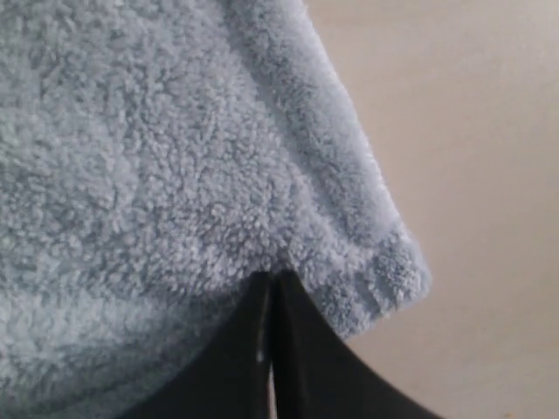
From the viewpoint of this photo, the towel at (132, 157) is 10.6 centimetres away.
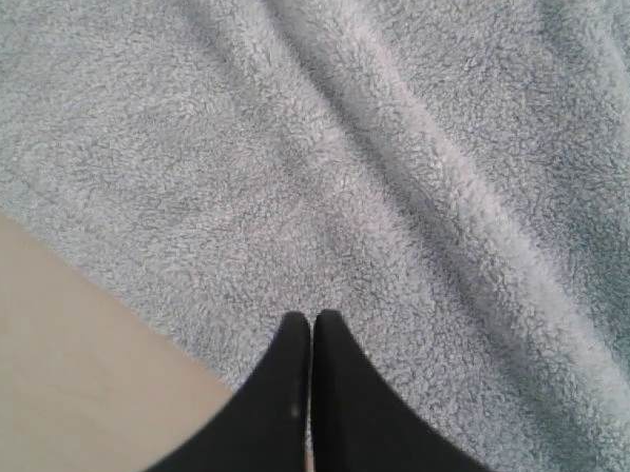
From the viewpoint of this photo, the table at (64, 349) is 24.0 centimetres away.
